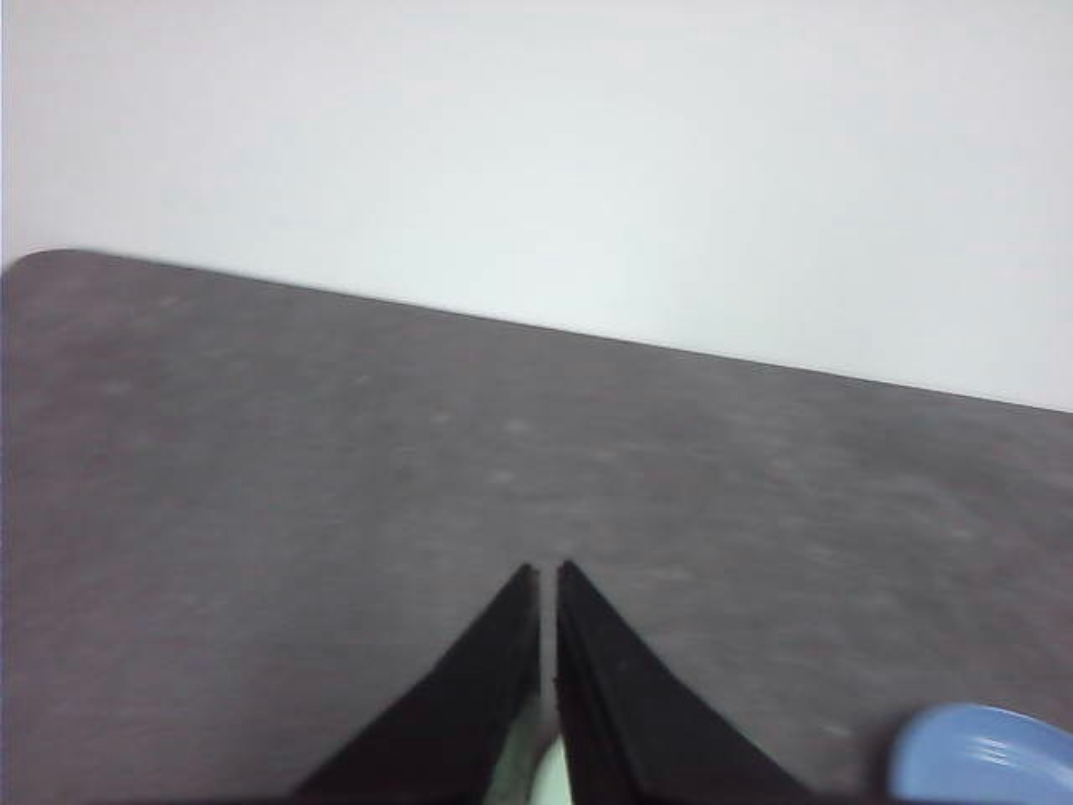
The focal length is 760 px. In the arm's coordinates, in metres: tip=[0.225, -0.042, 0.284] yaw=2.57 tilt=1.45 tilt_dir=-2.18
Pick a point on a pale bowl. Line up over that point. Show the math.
Pale bowl: pixel (545, 775)
Where the gripper would land: below the picture
Gap right in the picture ≈ 0.059 m
Gap up in the picture ≈ 0.158 m
Picture right, in the arm's axes = (cos(yaw), sin(yaw)) = (cos(2.57), sin(2.57)) = (-0.841, 0.541)
Picture up, in the arm's axes = (-sin(yaw), cos(yaw)) = (-0.541, -0.841)
Move = gap right · picture right + gap up · picture up = 0.059 · (-0.841, 0.541) + 0.158 · (-0.541, -0.841) = (-0.135, -0.101) m
Goal = tip + move = (0.225, -0.042) + (-0.135, -0.101) = (0.090, -0.143) m
Length of the move = √((-0.135)² + (-0.101)²) = 0.169 m
Lined up to begin with (within 0.02 m)? 0.169 ≥ 0.02, so no
